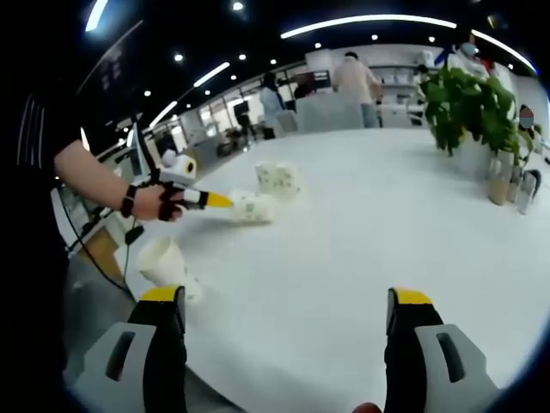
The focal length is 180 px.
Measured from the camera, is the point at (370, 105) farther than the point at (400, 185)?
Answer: Yes.
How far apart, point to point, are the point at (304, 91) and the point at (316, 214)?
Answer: 2706 millimetres.
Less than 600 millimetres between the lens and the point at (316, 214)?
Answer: Yes.
